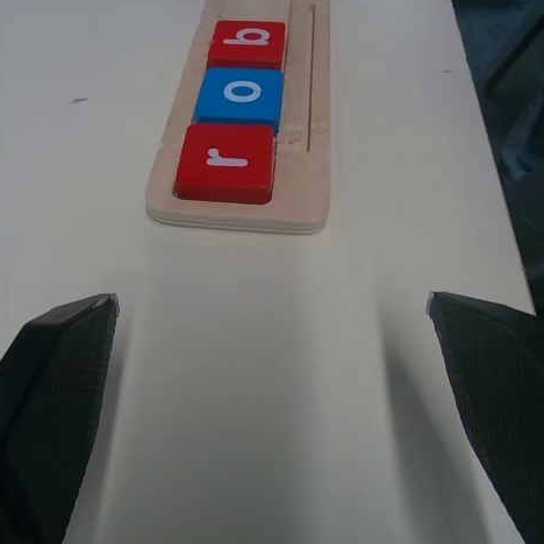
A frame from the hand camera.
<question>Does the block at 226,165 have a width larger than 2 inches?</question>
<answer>no</answer>
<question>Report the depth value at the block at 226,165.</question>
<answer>150 millimeters</answer>
